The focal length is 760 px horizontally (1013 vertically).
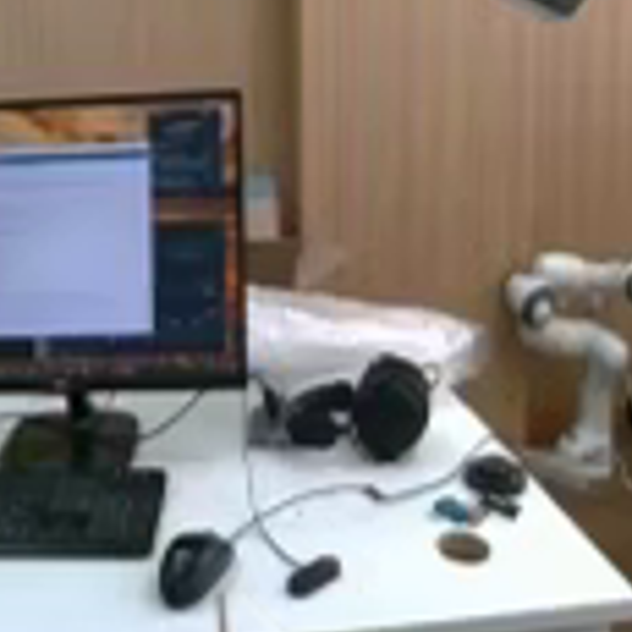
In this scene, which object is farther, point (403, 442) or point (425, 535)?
point (403, 442)

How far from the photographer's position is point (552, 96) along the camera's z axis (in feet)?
8.823

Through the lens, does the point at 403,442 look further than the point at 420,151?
No

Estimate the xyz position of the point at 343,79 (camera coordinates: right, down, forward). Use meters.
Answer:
(0.089, -0.585, 2.461)

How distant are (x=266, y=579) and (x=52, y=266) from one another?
0.453 meters

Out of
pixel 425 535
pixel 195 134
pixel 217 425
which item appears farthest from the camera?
pixel 217 425

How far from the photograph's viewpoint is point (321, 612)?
32.00 inches

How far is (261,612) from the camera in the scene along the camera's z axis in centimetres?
80.8

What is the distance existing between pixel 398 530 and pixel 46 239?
55.6 cm

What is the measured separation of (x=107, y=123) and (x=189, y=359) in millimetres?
278

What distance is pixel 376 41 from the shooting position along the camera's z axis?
247.2cm

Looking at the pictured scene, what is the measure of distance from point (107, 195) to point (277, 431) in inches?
14.46

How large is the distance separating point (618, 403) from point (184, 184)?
2.426m

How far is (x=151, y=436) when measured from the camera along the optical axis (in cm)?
113.1

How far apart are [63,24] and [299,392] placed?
175.7cm

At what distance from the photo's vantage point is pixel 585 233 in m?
2.804

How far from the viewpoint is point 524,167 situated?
105.90 inches

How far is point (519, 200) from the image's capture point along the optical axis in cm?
270.1

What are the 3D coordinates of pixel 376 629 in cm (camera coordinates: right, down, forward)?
(5.7, 23.3, 79.8)

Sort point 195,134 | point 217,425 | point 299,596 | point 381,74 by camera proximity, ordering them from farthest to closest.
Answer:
point 381,74 > point 217,425 > point 195,134 > point 299,596

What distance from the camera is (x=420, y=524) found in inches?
37.75

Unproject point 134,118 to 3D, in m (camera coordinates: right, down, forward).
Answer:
(-0.256, -0.210, 1.031)

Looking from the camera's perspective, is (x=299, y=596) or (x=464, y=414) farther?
(x=464, y=414)
